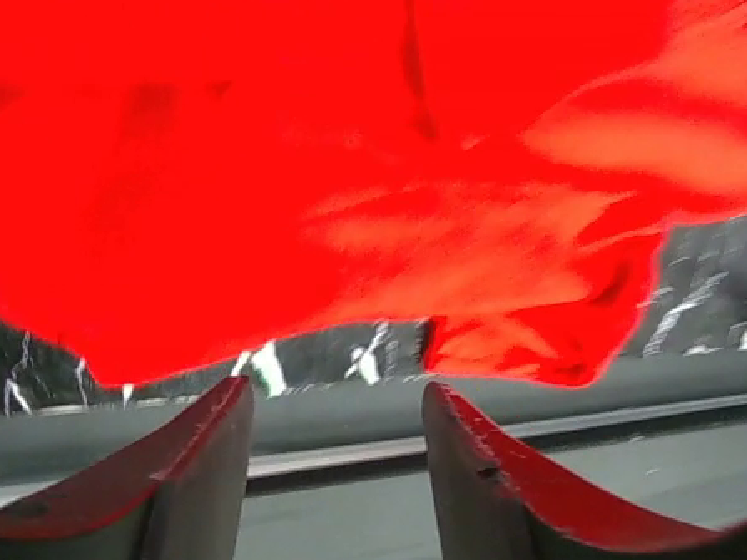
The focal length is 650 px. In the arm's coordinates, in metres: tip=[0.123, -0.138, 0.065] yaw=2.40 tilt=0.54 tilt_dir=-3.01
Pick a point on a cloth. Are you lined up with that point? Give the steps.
Cloth: pixel (254, 127)
Where the gripper would land: (276, 309)
Gap right in the picture ≈ -0.002 m
Gap up in the picture ≈ 0.051 m
Picture right, in the arm's axes = (cos(yaw), sin(yaw)) = (cos(2.40), sin(2.40)) = (-0.737, 0.675)
Picture up, in the arm's axes = (-sin(yaw), cos(yaw)) = (-0.675, -0.737)
Move = gap right × picture right + gap up × picture up = -0.002 × (-0.737, 0.675) + 0.051 × (-0.675, -0.737) = (-0.033, -0.039) m
New position = tip + move = (0.123, -0.138) + (-0.033, -0.039) = (0.090, -0.177) m
Distance to move = √((-0.033)² + (-0.039)²) = 0.051 m
Lined up (within 0.02 m)? 0.051 ≥ 0.02, so no
